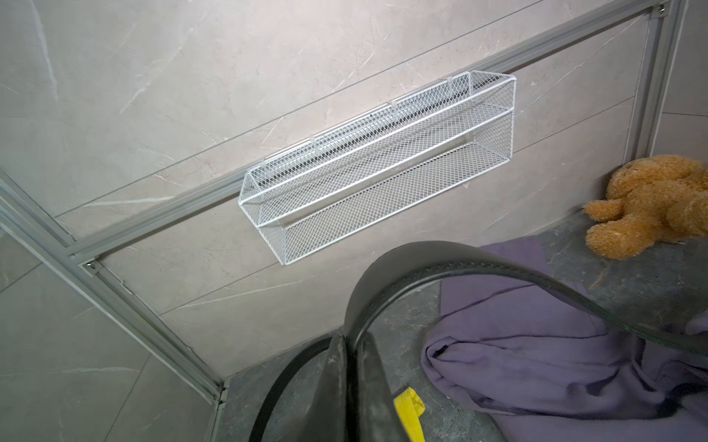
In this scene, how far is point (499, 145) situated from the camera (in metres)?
0.430

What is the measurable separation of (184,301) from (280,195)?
1.141ft

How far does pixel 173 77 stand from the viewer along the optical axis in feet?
1.219

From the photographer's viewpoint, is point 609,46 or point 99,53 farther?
point 609,46

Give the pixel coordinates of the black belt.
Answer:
[386,276]

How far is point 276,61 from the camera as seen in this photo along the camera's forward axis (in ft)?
1.273

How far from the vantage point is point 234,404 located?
0.562 meters

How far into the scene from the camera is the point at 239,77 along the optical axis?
1.271 ft

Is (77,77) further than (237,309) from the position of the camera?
No

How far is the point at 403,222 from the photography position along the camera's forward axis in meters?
0.574

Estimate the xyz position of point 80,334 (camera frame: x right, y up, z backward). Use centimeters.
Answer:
(-46.7, -19.9, -42.2)

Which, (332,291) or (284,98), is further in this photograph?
(332,291)

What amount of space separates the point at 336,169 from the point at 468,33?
1.046ft

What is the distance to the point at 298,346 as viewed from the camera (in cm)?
62.6

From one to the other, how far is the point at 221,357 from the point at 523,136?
87.0 cm

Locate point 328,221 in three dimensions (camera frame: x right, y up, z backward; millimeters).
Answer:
(-47, -18, -464)

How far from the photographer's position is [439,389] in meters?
0.441

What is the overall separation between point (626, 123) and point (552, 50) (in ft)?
1.011
